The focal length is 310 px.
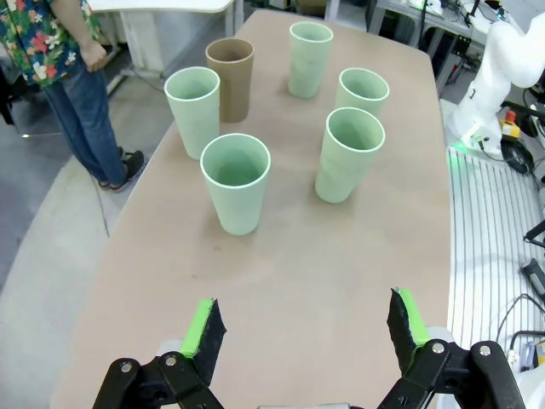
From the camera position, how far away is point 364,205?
0.551 m

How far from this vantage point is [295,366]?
411mm

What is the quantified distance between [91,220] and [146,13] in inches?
54.53

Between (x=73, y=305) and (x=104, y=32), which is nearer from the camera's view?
(x=73, y=305)

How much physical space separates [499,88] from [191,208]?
2.872 feet

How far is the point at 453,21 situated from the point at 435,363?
215.8cm

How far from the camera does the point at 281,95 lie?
679 millimetres

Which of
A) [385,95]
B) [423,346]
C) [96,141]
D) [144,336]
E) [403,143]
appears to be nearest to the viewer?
[423,346]

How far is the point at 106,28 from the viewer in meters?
1.976

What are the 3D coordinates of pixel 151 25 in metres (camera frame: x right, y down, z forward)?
(-0.838, -1.262, 1.719)

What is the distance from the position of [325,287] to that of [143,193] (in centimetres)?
36.0

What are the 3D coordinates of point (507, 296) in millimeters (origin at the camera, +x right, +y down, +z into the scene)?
(608, 225, 620)

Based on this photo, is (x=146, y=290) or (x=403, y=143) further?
(x=403, y=143)

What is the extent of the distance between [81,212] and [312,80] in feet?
4.897

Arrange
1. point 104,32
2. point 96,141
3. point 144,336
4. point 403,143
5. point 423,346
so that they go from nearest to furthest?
point 423,346 < point 144,336 < point 403,143 < point 96,141 < point 104,32

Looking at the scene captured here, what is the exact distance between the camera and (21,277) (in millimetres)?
1284

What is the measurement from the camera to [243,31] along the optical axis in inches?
32.12

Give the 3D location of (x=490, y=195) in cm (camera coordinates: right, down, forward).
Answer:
(65.4, -4.5, 77.1)

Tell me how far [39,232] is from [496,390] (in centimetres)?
197.5

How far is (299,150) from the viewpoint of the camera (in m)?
0.602

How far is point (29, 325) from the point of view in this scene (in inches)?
46.05

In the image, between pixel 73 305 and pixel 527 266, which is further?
pixel 73 305

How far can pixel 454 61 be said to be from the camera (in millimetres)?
1657
